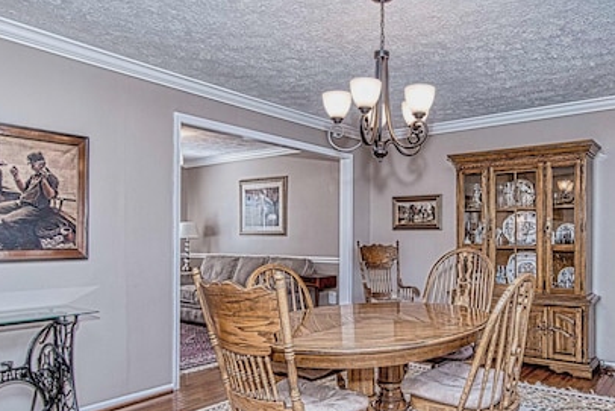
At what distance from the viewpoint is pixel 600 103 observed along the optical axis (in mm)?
4398

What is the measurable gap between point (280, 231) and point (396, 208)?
203 centimetres

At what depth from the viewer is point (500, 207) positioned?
4650 mm

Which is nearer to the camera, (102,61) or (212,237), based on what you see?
(102,61)

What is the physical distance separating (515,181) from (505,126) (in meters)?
0.72

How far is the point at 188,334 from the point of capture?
21.1 ft

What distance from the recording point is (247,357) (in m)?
1.99

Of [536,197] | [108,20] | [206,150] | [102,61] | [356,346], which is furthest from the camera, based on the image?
[206,150]

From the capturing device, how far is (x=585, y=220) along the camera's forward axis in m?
4.19

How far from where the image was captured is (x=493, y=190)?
465 cm

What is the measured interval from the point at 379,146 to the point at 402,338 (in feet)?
3.51

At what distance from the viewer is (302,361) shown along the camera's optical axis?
2.07 meters

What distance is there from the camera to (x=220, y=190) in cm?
821

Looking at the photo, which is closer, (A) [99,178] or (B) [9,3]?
(B) [9,3]

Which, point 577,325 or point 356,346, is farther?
point 577,325

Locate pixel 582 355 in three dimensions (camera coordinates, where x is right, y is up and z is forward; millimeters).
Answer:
(2235, -1220, 4054)

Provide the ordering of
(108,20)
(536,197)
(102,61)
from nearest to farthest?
(108,20) → (102,61) → (536,197)

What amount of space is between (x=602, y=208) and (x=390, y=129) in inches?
112

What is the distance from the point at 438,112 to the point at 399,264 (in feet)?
5.63

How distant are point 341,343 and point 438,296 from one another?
2.91 meters

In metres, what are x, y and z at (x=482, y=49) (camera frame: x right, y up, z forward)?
(1.12, 1.00, 3.31)

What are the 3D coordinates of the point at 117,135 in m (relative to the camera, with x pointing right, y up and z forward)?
(-1.29, 0.47, 3.82)

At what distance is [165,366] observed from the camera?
404cm
